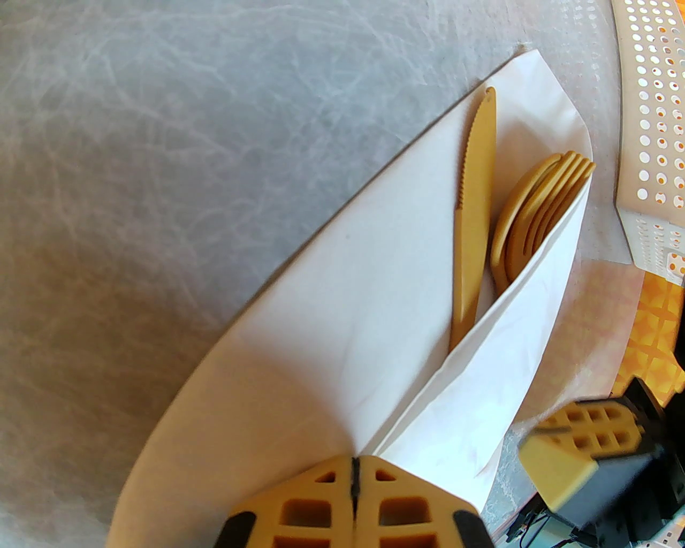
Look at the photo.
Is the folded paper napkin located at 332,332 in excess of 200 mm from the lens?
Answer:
No.
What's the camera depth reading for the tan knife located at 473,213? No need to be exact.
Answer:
88 mm.
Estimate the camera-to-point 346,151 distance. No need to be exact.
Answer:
66 mm.
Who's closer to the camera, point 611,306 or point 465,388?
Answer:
Point 465,388.
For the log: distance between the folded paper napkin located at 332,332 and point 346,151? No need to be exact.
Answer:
37 mm.
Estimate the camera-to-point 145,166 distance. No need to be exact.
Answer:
46 mm.
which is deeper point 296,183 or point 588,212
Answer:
Point 588,212.
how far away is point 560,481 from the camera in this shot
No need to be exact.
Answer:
119 mm.
